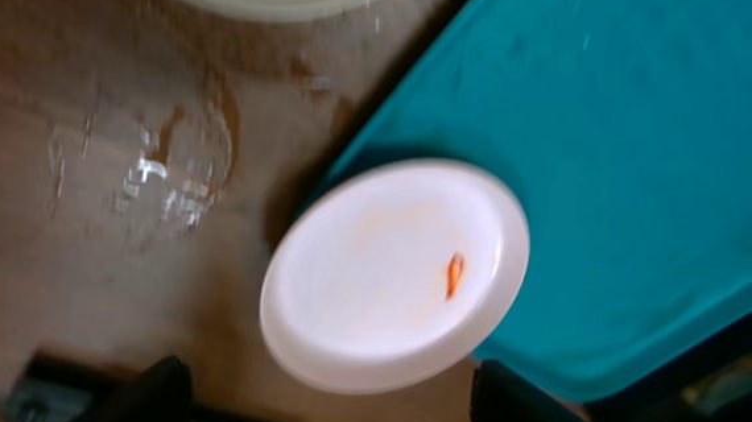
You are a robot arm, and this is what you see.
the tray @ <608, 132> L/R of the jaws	right
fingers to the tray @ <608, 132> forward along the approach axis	20 centimeters
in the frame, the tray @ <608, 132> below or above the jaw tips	above
